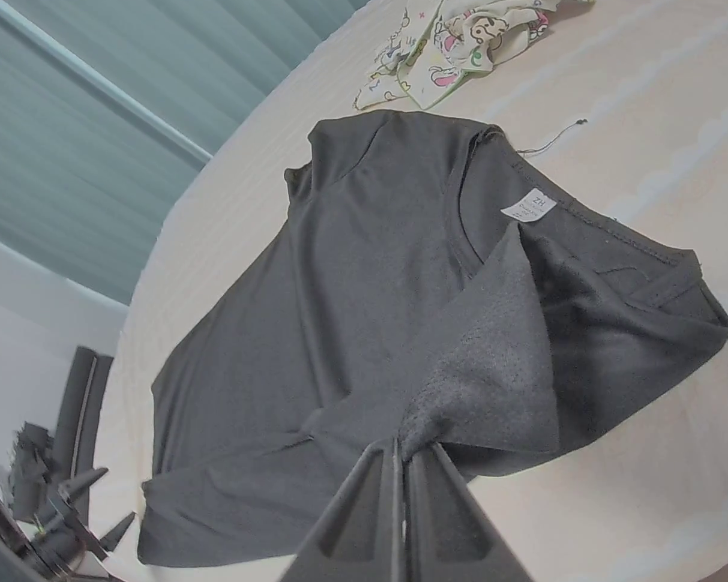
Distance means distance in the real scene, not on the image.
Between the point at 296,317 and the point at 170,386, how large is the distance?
0.970 ft

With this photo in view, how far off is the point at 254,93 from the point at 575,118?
159.4 centimetres

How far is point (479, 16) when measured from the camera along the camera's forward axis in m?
0.229

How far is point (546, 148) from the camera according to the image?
187 millimetres

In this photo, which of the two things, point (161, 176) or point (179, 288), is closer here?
point (179, 288)

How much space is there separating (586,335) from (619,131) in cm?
14.8

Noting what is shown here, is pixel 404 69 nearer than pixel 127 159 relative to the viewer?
Yes

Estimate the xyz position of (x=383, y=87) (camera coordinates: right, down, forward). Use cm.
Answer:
(2.1, -26.1, 35.4)

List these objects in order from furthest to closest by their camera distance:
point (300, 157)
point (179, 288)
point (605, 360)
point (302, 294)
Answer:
point (179, 288)
point (300, 157)
point (302, 294)
point (605, 360)

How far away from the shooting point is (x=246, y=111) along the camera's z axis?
54.94 inches

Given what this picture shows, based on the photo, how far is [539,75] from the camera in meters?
0.216

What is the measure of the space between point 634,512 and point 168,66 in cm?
188.1

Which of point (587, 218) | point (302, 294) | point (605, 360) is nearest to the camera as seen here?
point (605, 360)

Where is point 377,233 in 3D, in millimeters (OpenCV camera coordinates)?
(11, -50, 264)

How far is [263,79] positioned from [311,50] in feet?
0.873

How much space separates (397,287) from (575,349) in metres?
0.129

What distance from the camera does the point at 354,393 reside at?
0.665ft

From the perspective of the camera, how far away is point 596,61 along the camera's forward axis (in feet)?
0.591

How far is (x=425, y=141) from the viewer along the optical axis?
0.269 m

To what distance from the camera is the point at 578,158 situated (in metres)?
0.168

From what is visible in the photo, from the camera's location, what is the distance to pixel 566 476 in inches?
4.42

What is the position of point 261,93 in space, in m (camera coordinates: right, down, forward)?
(-0.522, -0.963, 1.345)
